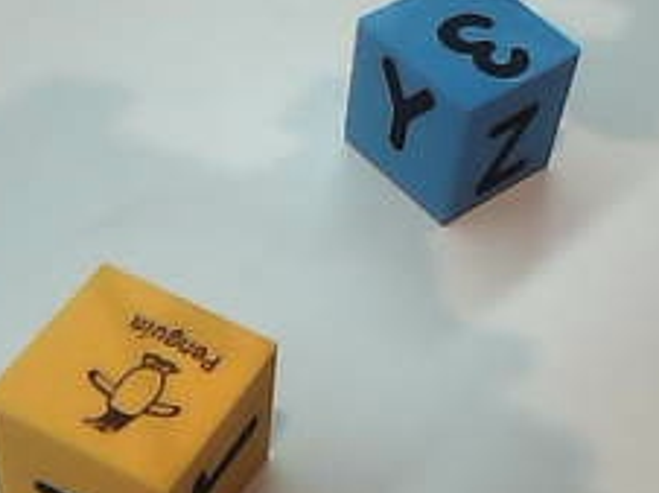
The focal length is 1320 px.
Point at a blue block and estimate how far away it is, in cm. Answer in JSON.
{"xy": [459, 71], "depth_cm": 39.6}
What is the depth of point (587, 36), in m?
0.497
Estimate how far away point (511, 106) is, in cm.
40.1
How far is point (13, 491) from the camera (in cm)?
32.9
